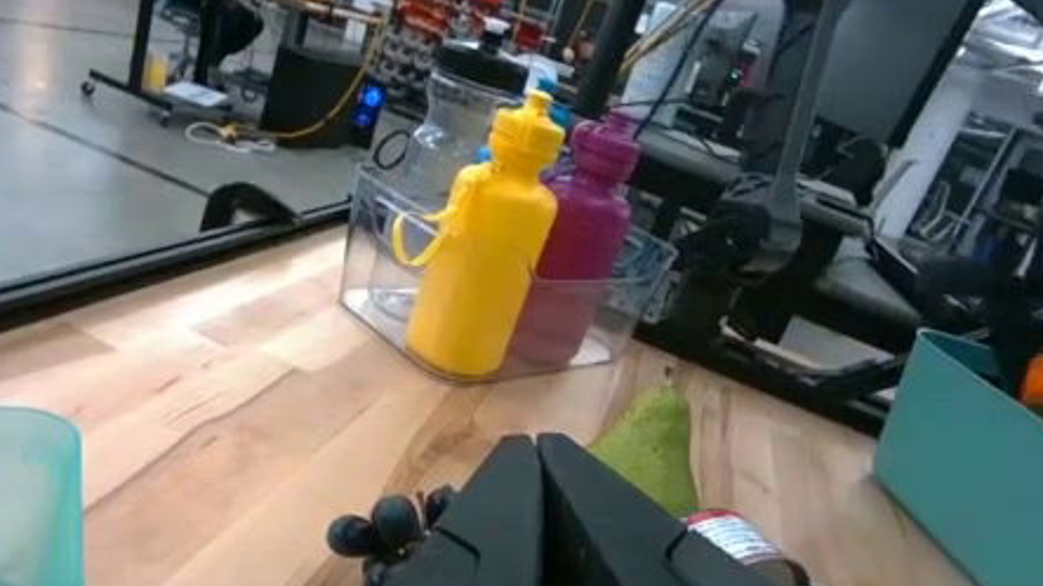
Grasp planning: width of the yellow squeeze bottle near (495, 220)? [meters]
0.071 meters.
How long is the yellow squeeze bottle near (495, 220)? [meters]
0.194 meters.
